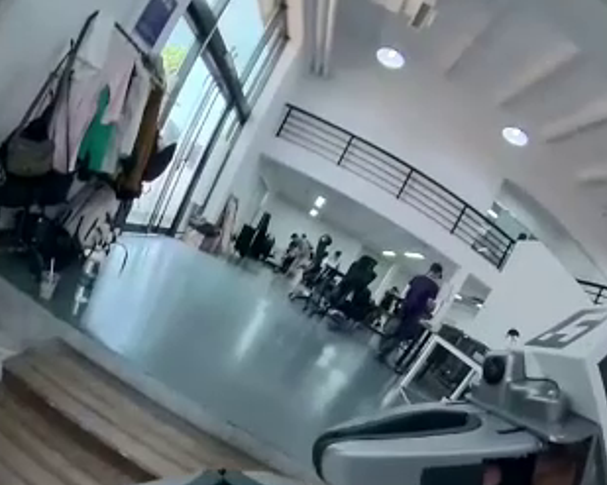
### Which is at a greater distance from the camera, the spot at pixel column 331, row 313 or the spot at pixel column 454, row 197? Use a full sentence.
Between the spot at pixel column 331, row 313 and the spot at pixel column 454, row 197, the one lying at greater depth is the spot at pixel column 454, row 197.

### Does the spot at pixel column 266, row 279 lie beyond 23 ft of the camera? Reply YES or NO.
NO

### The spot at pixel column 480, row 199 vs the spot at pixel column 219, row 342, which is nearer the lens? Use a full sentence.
In the comparison between the spot at pixel column 480, row 199 and the spot at pixel column 219, row 342, the closer to the camera is the spot at pixel column 219, row 342.

